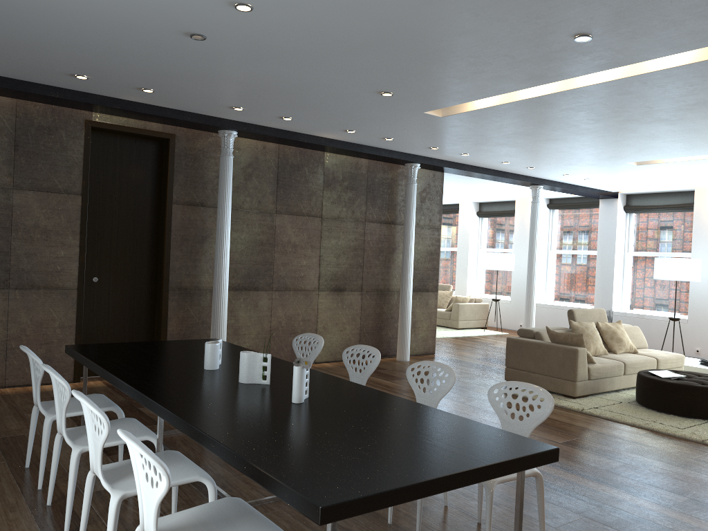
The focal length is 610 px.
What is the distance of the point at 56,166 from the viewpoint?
20.9 feet

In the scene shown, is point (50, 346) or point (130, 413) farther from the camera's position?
point (50, 346)

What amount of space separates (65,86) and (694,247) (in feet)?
33.5

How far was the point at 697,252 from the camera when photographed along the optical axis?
10823mm

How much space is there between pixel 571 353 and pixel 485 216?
334 inches

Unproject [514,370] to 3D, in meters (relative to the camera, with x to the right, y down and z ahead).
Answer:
(1.96, 1.28, 7.50)

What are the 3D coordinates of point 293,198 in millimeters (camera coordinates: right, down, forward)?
(-799, -881, 8093)

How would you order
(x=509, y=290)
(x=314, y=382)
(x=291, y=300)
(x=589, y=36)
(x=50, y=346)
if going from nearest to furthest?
(x=314, y=382) → (x=589, y=36) → (x=50, y=346) → (x=291, y=300) → (x=509, y=290)

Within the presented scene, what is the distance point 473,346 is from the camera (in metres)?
11.0

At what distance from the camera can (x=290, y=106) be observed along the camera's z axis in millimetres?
6268

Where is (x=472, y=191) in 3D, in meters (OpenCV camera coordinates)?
(2.52, -1.56, 13.02)

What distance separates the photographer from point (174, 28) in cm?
421

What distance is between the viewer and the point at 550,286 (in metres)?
13.6

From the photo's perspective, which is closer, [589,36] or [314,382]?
[314,382]

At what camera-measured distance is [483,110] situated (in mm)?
6058

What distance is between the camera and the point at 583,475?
14.4 ft

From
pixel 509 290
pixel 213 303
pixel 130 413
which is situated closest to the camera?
pixel 130 413

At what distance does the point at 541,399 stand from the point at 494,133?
10.0 feet

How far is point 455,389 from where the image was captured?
23.5 ft

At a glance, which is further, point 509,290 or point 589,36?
point 509,290

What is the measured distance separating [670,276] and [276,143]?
6.72 m

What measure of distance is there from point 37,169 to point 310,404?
468 cm

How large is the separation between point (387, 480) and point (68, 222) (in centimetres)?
550
